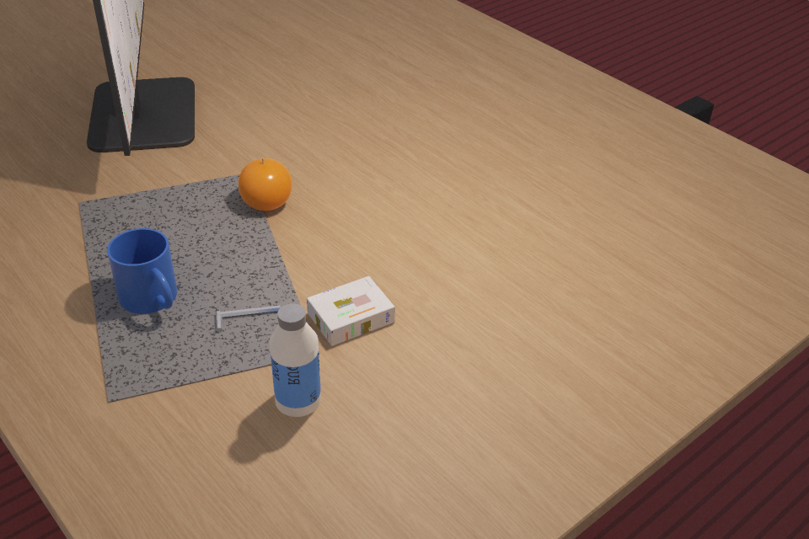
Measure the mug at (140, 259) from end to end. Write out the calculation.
True span ≈ 11.1 cm
Endpoints: (134, 229), (151, 312)
Span in pixels = sqrt((151 - 134)^2 + (312 - 229)^2) = 85 px
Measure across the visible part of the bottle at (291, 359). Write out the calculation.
True span ≈ 5.2 cm
Endpoints: (271, 361), (318, 358)
Span in pixels = sqrt((318 - 271)^2 + (361 - 358)^2) = 47 px
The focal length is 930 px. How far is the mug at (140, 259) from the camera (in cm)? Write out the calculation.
Distance = focal length * true span / span in pixels = 930 * 11.1 / 85 = 121.4 cm
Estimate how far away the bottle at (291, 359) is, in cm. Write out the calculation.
Distance = focal length * true span / span in pixels = 930 * 5.2 / 47 = 102.9 cm
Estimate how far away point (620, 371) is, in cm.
113.7
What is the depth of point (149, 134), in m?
1.51
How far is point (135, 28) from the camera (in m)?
1.53
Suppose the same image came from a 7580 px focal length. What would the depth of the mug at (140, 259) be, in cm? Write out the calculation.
Distance = focal length * true span / span in pixels = 7580 * 11.1 / 85 = 989.9 cm
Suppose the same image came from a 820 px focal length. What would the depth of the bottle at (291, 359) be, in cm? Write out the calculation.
Distance = focal length * true span / span in pixels = 820 * 5.2 / 47 = 90.7 cm
